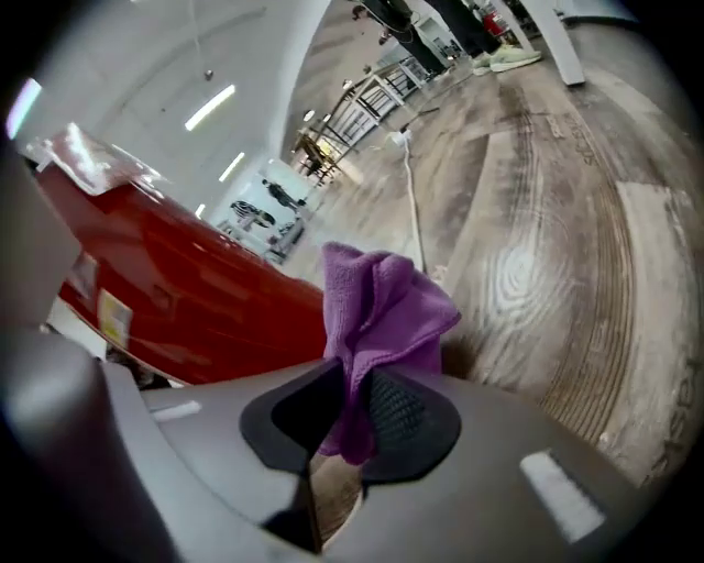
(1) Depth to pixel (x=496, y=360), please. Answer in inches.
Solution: 4.1 inches.
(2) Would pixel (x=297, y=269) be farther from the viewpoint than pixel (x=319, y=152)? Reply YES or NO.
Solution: NO.
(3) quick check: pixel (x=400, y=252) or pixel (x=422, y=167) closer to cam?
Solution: Pixel (x=400, y=252).
